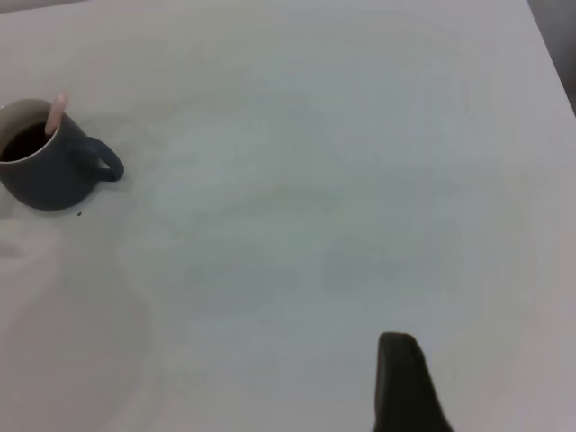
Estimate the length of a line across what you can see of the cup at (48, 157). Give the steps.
Real size ≈ 9.2 cm
Opposite edges: (18, 198), (75, 124)
Size in the image = √((75 - 18)² + (198 - 124)²) = 93 px
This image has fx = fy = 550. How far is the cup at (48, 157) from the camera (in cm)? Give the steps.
Distance = focal length · real size / size in the image = 550 · 9.2 / 93 = 54.4 cm
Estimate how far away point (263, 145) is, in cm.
59.3
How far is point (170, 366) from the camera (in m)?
0.480
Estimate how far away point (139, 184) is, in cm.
58.0
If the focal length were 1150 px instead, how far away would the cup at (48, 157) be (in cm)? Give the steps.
Distance = focal length · real size / size in the image = 1150 · 9.2 / 93 = 113.8 cm
